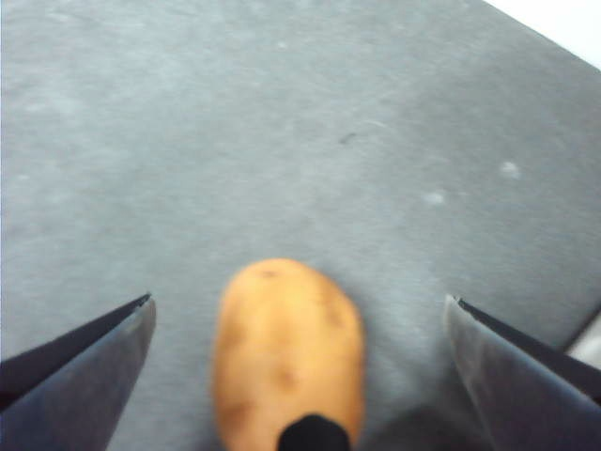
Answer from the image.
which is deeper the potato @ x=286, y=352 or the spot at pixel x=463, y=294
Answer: spot at pixel x=463, y=294
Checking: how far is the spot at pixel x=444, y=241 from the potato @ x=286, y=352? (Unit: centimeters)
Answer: 13.6
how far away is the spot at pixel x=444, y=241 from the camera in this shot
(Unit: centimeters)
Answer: 25.1
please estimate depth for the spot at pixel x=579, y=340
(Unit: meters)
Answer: 0.223
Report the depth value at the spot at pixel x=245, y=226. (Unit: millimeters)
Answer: 239
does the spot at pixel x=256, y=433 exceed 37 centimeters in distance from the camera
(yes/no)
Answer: no
